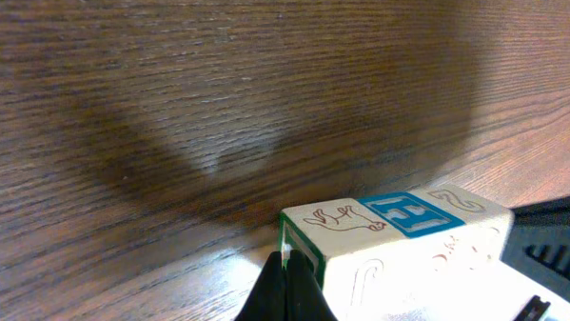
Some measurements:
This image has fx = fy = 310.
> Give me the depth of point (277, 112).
9.5 cm
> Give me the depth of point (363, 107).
11.7 cm
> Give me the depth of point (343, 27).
10.0 cm
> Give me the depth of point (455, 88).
15.1 cm
